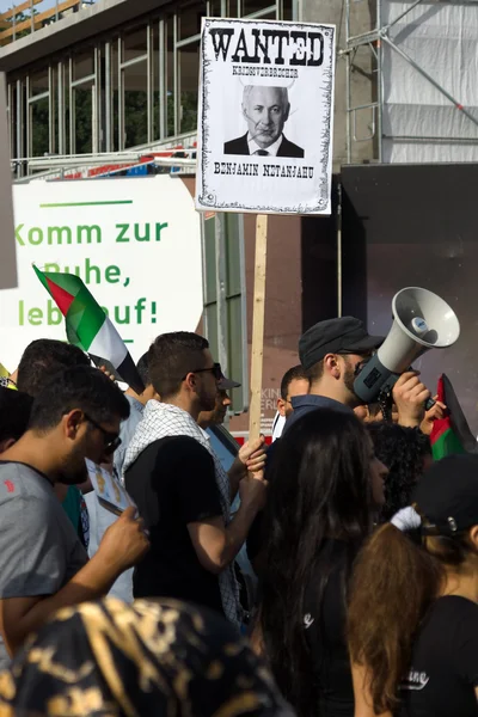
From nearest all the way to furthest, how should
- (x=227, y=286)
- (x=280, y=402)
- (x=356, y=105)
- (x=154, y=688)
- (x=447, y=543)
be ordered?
(x=154, y=688) → (x=447, y=543) → (x=280, y=402) → (x=227, y=286) → (x=356, y=105)

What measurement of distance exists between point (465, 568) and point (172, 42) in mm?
27202

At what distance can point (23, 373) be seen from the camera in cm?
762

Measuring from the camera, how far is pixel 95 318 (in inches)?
426

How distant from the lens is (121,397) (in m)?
5.52

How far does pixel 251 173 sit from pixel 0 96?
3522 millimetres

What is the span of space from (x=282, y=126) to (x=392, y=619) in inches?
258

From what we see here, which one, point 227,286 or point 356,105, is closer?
point 227,286

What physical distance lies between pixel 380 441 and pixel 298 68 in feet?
16.5

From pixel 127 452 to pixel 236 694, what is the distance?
16.4 ft

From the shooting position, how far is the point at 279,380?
2184cm

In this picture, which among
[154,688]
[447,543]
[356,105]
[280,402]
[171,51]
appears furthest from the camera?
[171,51]

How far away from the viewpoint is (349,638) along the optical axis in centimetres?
442

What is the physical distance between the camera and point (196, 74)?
30.9m

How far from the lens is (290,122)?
417 inches

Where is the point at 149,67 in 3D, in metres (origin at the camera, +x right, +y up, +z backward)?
(-1.44, 4.70, -31.52)

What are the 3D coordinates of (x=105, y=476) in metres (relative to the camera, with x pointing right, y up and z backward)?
(-0.36, -0.32, -5.25)

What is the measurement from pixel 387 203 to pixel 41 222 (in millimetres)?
5537

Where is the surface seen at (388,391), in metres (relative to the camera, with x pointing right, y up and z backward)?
(0.59, -0.13, -7.70)

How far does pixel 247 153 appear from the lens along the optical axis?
10565mm

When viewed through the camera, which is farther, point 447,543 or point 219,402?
point 219,402

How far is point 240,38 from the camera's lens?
11.0 meters

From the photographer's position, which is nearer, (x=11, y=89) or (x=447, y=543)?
(x=447, y=543)
